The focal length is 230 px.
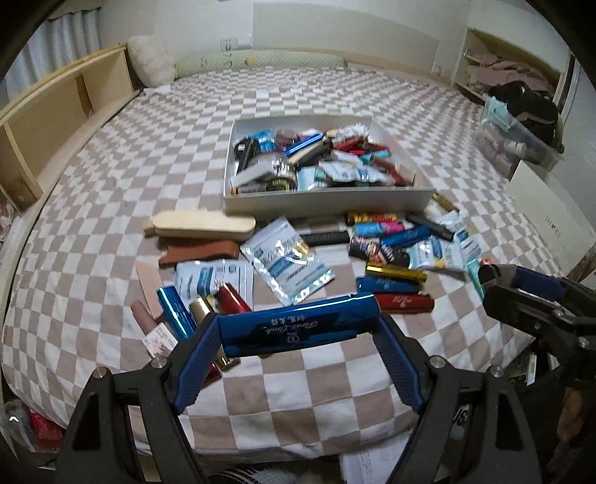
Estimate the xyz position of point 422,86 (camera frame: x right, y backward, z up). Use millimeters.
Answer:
(720, -881, 960)

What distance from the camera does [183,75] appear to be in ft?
2.549

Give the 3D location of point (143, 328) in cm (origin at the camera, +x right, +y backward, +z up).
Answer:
(-15.8, -19.0, -7.7)

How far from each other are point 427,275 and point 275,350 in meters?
0.243

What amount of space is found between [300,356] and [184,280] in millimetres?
147

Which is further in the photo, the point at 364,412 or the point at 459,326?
the point at 459,326

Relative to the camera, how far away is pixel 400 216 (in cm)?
32.3

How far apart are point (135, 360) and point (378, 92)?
3.482 feet

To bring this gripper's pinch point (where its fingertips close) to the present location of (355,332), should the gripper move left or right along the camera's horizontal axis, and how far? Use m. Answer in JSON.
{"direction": "right", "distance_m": 0.030}

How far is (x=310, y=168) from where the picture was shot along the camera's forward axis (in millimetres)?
329

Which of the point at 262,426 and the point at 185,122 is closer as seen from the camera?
the point at 262,426

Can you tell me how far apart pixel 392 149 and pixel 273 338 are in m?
0.437

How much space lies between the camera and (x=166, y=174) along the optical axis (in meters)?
0.361

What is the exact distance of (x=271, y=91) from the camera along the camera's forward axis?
2.061 ft

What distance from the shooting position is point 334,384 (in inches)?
7.54

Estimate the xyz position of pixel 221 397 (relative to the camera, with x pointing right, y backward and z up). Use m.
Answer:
(-0.069, -0.174, -0.132)

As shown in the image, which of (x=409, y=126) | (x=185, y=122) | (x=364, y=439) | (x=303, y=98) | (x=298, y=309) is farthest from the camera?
(x=303, y=98)

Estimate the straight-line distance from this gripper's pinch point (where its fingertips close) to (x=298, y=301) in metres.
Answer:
0.112

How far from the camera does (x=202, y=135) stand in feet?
1.485

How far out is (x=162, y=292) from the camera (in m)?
0.205

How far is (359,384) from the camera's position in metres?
0.191

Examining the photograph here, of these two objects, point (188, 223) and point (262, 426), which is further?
point (188, 223)

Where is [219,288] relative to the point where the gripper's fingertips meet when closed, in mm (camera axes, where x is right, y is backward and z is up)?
(-75, -87, 1)

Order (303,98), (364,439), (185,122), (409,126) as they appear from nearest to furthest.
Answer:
(364,439) → (185,122) → (409,126) → (303,98)

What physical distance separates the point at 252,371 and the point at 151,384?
0.503 feet

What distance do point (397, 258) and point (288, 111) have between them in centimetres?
49.4

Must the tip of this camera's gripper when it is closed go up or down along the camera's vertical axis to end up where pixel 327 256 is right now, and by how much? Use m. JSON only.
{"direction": "up", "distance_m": 0.033}
